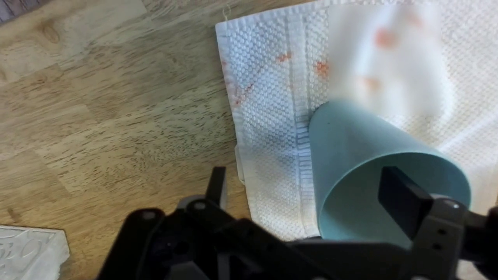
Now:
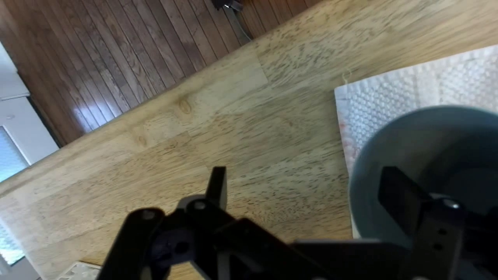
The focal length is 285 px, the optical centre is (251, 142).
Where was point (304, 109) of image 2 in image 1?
[186, 45]
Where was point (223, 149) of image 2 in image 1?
[103, 85]
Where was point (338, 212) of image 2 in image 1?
[224, 147]
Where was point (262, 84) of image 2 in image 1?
[141, 14]
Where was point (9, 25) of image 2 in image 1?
out of view
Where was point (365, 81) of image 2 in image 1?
[243, 19]
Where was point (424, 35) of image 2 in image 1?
out of view
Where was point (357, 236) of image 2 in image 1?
[240, 169]
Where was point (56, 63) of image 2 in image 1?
out of view
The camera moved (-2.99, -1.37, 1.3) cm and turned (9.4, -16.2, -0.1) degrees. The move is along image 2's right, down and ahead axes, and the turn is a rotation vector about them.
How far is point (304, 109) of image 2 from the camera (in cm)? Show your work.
Match in image 1: (186, 45)
Lens distortion: small
Without the rotation = (186, 45) rotated by (-9.4, 16.2, 0.1) degrees = (269, 97)
Parallax in x = 269 - 304 = -35 px
Pixels from centre = 269 - 251 = 18 px
Depth = (focal length × move right - pixels from centre × move ahead) / parallax = (285 × (-2.99) - 18 × 1.3) / (-35) = (-852.15 - 23.4) / (-35) = -875.55 / (-35) = 25.0 cm
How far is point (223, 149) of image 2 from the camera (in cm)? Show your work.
Match in image 1: (103, 85)
Lens distortion: small
Without the rotation = (103, 85) rotated by (-9.4, 16.2, 0.1) degrees = (196, 136)
Parallax in x = 196 - 223 = -27 px
Pixels from centre = 196 - 251 = -55 px
Depth = (focal length × move right - pixels from centre × move ahead) / parallax = (285 × (-2.99) - (-55) × 1.3) / (-27) = (-852.15 - (-71.5)) / (-27) = -780.65 / (-27) = 28.9 cm
